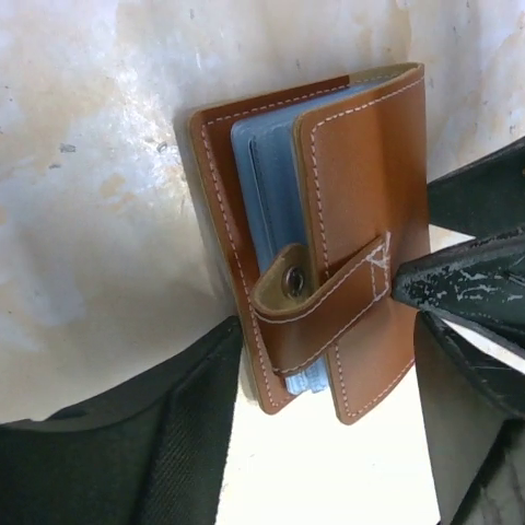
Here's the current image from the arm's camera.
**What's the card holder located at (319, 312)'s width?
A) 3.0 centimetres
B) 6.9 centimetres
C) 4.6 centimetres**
B) 6.9 centimetres

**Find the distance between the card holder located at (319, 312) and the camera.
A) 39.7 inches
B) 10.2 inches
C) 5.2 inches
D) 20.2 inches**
C) 5.2 inches

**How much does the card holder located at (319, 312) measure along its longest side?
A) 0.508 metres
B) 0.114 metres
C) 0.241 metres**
B) 0.114 metres

